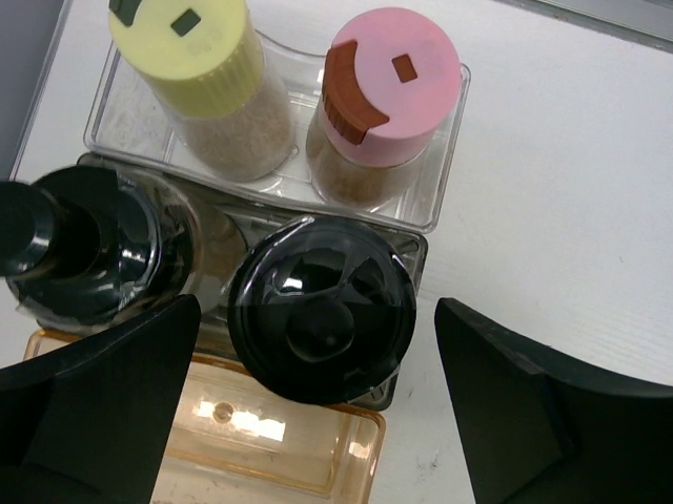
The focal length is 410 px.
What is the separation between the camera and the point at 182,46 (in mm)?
136

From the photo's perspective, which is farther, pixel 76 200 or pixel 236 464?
pixel 236 464

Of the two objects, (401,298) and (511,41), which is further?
(511,41)

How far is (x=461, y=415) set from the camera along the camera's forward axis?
0.398 feet

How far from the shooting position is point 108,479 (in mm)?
92

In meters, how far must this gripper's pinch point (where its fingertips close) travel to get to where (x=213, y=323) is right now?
0.08

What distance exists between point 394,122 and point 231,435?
0.646 feet

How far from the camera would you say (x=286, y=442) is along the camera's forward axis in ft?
0.78

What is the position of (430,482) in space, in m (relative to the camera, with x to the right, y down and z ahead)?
(0.058, 0.132, 0.240)

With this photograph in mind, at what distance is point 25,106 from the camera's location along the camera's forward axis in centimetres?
27.6

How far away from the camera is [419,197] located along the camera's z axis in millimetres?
247

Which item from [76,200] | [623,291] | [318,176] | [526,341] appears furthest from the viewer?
[623,291]

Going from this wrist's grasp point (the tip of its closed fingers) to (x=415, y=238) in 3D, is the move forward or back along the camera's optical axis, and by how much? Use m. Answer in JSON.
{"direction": "forward", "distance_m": 0.031}

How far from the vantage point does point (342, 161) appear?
173 millimetres

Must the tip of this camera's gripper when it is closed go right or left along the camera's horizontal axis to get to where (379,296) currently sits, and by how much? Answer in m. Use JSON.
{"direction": "right", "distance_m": 0.020}

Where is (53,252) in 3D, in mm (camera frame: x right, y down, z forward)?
(-72, -2, 104)

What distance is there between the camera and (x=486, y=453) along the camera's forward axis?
0.334 ft

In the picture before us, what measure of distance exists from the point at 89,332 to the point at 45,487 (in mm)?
72

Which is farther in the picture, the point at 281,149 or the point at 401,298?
the point at 281,149

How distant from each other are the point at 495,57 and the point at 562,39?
4.4 cm

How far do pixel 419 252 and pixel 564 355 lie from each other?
3.70 inches

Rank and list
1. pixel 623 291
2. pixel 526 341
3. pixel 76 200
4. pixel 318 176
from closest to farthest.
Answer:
pixel 526 341, pixel 76 200, pixel 318 176, pixel 623 291

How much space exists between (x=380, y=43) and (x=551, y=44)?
0.584 feet

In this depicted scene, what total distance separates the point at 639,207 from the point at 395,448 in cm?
20.9

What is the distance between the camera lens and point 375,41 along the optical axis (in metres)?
0.14

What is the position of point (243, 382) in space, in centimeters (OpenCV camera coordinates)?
(-5.2, 7.2, 23.9)

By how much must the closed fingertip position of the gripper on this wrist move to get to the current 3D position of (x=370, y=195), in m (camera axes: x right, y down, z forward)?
(0.025, -0.049, 0.059)
